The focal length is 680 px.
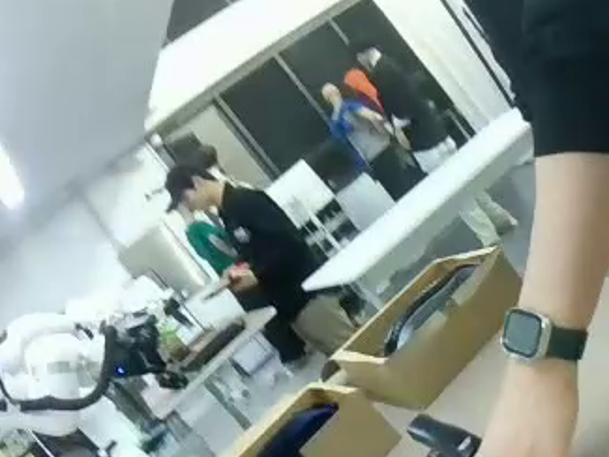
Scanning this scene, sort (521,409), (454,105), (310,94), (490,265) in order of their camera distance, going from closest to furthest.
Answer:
1. (521,409)
2. (490,265)
3. (454,105)
4. (310,94)

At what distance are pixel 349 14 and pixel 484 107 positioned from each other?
1.418m

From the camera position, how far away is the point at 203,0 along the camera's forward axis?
5.147m

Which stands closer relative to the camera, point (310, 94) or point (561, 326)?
point (561, 326)

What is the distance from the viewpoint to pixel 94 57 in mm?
4027

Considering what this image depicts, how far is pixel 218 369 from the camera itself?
2.496 meters

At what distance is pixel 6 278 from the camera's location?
18.299 ft

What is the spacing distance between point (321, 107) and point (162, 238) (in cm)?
175.7

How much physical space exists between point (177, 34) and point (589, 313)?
531.4 cm

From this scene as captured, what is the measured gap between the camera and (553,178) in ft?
1.636

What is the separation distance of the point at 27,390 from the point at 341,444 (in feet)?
2.236

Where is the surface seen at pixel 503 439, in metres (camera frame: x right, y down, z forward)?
(0.145, 0.154, 0.461)

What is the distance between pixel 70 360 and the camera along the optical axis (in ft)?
3.841

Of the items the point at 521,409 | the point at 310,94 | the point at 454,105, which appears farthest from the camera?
the point at 310,94

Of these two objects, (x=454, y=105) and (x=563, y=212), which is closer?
(x=563, y=212)

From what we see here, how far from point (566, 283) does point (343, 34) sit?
16.705 feet

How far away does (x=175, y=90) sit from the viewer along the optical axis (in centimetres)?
540.1

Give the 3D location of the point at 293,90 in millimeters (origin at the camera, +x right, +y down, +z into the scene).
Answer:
(-106, -1137, 5498)

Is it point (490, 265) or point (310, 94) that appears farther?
point (310, 94)

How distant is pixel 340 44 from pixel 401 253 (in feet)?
12.007

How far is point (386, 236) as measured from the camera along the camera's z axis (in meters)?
2.202

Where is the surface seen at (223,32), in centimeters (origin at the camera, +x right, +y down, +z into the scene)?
(-67.3, -159.4, 533.0)

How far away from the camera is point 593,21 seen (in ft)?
1.556
